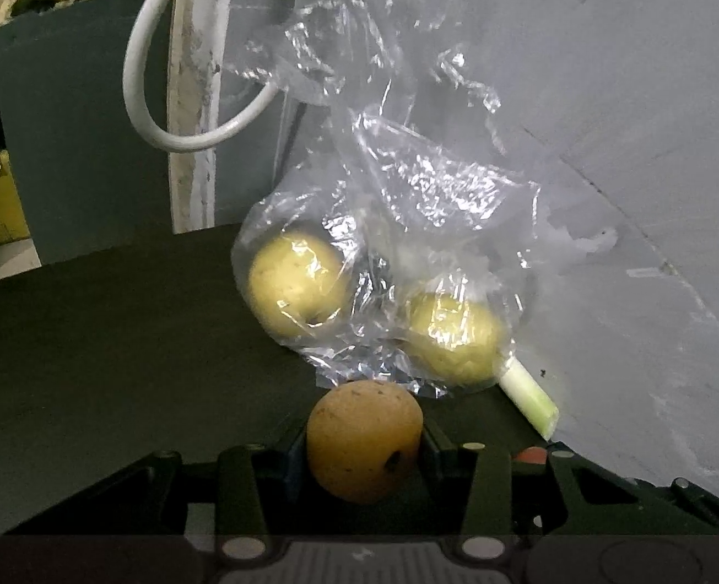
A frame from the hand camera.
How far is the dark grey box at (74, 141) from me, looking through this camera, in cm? 69.0 centimetres
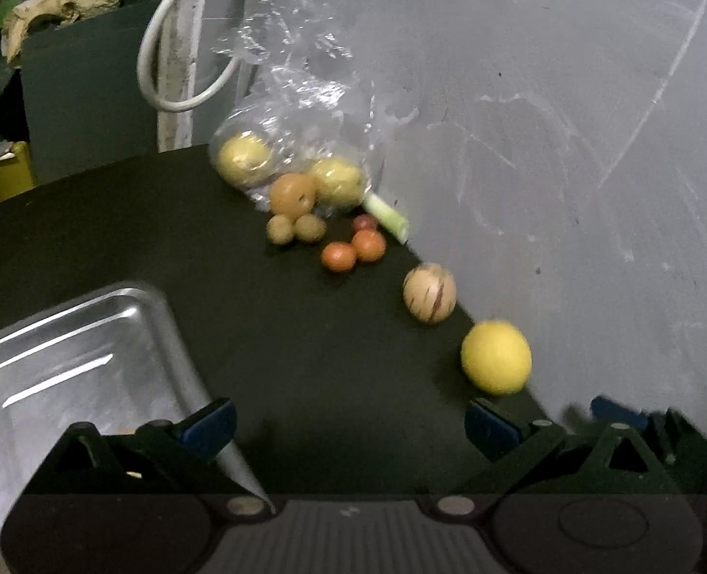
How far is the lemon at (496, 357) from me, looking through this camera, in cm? 25.2 centimetres
